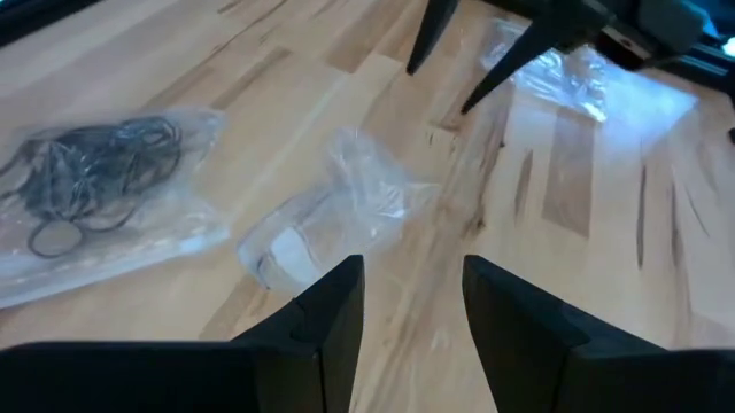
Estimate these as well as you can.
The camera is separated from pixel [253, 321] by 23 centimetres.
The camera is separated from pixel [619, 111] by 44 centimetres.
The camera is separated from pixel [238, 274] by 25 centimetres.
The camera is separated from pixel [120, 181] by 25 centimetres.
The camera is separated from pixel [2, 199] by 24 centimetres.
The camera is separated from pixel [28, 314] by 21 centimetres.
